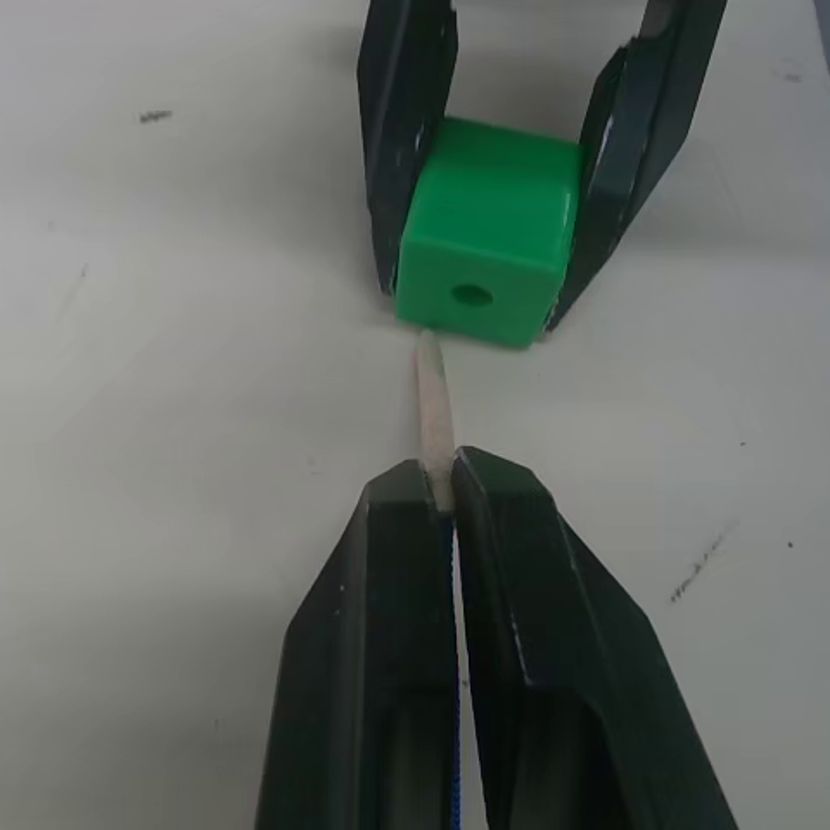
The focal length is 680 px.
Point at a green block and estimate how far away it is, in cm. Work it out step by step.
Position in the image: (486, 246)
Opposite edges: (466, 333), (511, 131)
Size in pixels = sqrt((511 - 466)^2 + (333 - 131)^2) = 207 px
Real size: about 3.8 cm
Depth = focal length * real size / size in pixels = 680 * 3.8 / 207 = 12.5 cm
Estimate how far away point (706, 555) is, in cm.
12.3
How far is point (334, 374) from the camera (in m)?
0.134
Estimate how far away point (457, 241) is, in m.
0.116
